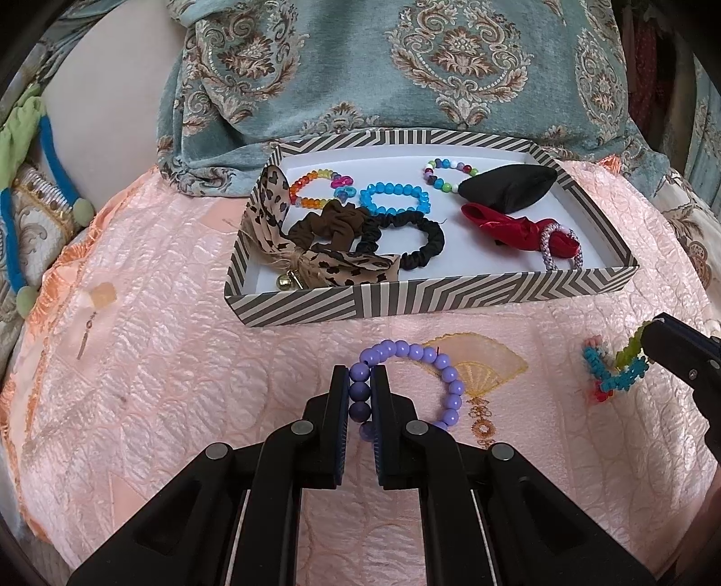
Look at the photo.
Query: farther from camera: the spot at pixel <480, 388> or the spot at pixel <327, 432>?
Result: the spot at pixel <480, 388>
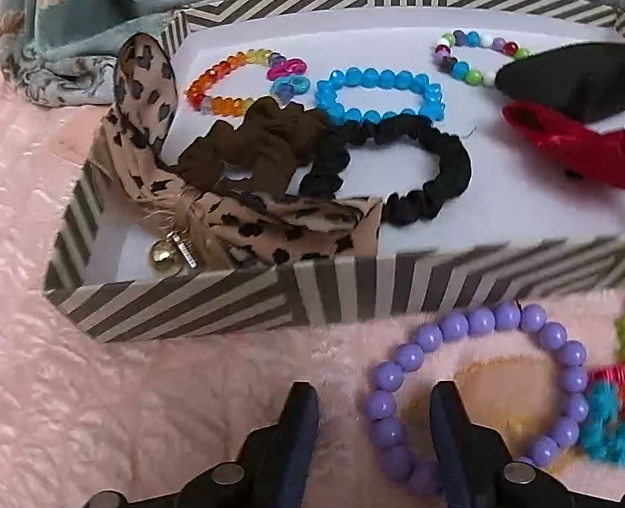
Query: farther from camera: the spot at pixel <555, 109> or the spot at pixel <78, 140>?
Result: the spot at pixel <78, 140>
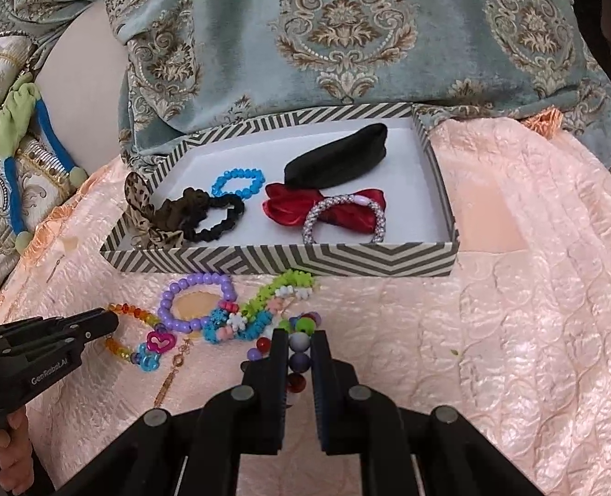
Query: farther from camera: the spot at pixel <78, 125> or the spot at pixel <239, 83>?
Result: the spot at pixel <78, 125>
